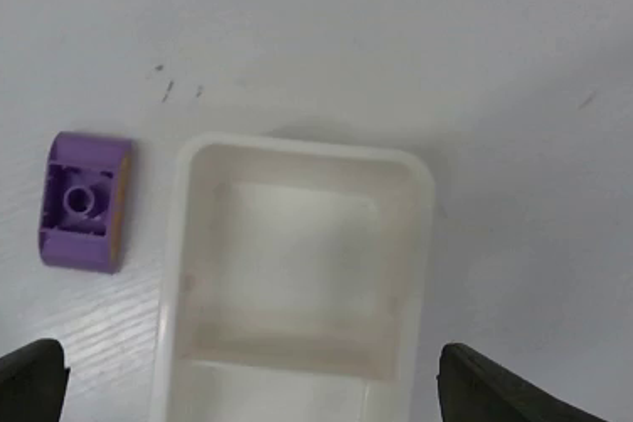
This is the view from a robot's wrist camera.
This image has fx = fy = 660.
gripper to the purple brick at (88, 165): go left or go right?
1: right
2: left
2: left

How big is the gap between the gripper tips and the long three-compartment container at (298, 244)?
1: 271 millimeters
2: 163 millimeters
2: 163 millimeters

